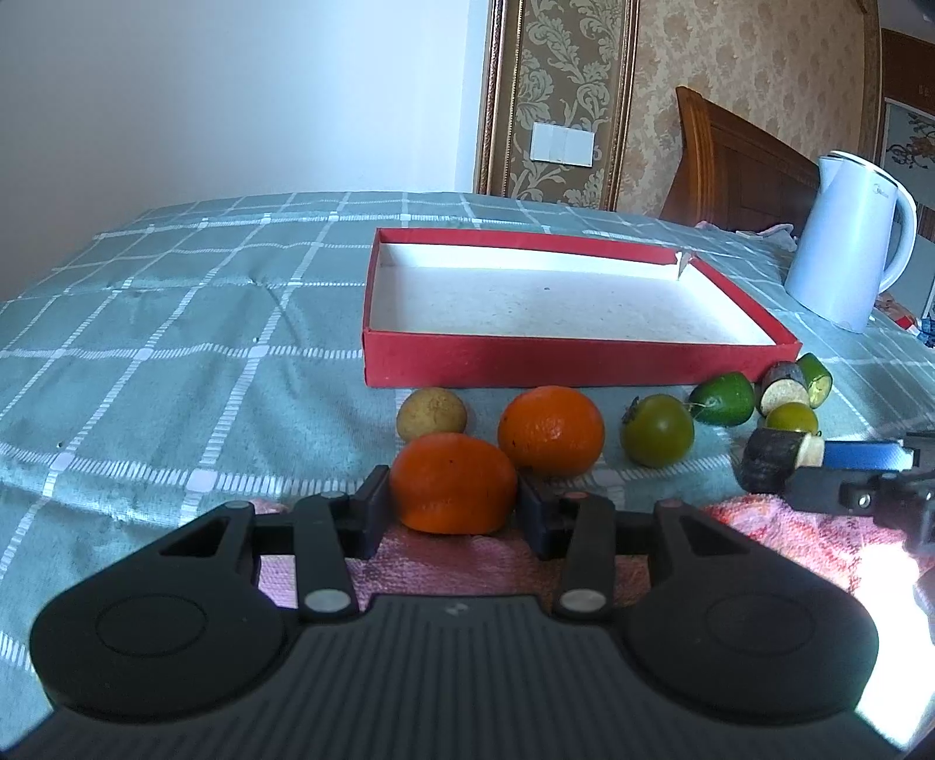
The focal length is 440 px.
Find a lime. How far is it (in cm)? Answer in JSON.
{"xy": [793, 415], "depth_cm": 19.1}
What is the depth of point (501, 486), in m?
0.130
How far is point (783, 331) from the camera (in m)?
0.273
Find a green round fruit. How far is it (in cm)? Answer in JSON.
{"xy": [657, 434], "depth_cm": 17.9}
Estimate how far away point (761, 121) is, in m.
1.116
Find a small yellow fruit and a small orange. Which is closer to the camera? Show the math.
Small yellow fruit: pixel (433, 410), depth ≈ 18.2 cm
Small orange: pixel (449, 481), depth ≈ 12.7 cm
Depths: 12.7 < 18.2
Closer: small orange
